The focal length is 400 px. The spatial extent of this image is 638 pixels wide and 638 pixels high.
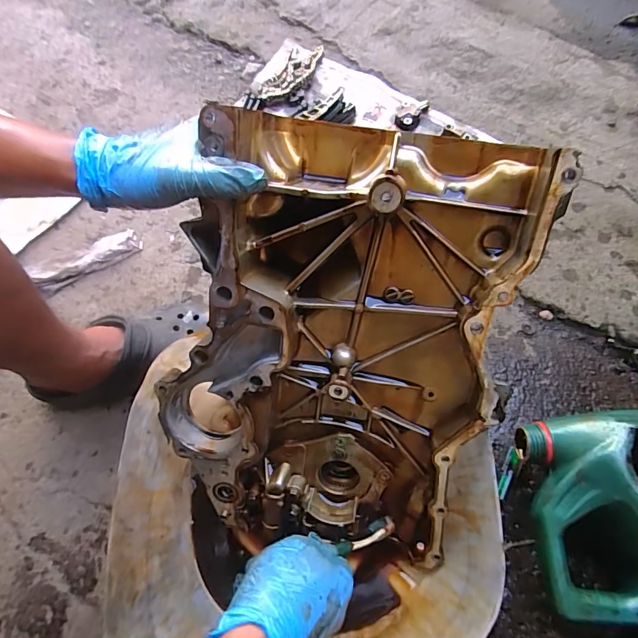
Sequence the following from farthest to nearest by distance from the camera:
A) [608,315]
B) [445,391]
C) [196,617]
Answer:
[608,315] → [196,617] → [445,391]

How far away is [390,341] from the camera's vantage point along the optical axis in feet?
1.141

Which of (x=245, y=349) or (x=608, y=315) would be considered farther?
(x=608, y=315)

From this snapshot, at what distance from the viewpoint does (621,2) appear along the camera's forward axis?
0.715 m

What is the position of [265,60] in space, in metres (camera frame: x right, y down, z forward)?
(-0.102, -0.506, 0.784)

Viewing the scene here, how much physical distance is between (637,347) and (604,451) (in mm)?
227

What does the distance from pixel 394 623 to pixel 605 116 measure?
30.75 inches

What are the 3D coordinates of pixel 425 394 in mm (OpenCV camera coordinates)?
(97, 67, 359)

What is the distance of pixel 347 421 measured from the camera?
38.6cm

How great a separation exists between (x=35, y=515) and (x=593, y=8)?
3.943 feet

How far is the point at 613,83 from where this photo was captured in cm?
65.1

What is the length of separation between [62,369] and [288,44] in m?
0.707

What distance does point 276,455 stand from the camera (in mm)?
406

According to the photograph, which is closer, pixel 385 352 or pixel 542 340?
pixel 385 352

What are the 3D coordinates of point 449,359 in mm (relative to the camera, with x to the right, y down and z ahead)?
(113, 34, 341)

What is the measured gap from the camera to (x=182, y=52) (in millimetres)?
831

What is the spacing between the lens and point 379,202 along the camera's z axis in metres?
0.284

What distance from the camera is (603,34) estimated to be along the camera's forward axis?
70.9 cm

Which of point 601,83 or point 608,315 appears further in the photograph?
point 601,83

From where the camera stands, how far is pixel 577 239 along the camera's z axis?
0.572 m

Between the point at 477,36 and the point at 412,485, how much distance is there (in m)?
0.784

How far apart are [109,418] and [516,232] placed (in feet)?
1.678

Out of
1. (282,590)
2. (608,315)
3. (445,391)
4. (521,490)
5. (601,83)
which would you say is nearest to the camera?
(282,590)
